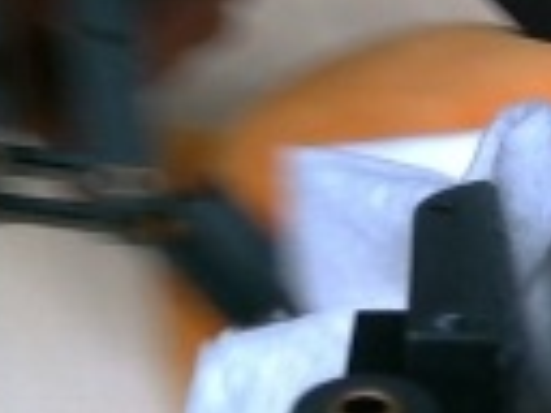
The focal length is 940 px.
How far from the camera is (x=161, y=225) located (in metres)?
0.146

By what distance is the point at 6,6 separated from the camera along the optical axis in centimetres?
15.8

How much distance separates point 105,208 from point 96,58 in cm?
2.4

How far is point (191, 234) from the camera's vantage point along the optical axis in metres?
0.142

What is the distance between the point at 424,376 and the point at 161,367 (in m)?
0.180

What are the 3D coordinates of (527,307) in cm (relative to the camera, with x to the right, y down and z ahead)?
(2.5, 1.0, 9.1)

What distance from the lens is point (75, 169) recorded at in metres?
0.150

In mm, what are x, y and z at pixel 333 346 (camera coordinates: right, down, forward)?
(6, 14, 97)

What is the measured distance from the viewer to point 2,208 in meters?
0.149

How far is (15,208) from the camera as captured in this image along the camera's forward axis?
0.150m

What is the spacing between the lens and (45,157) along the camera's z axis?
15.0cm

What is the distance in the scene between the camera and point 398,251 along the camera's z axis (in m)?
0.113

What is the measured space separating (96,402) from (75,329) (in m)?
0.023

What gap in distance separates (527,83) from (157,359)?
5.07 inches

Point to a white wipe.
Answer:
[299,376]
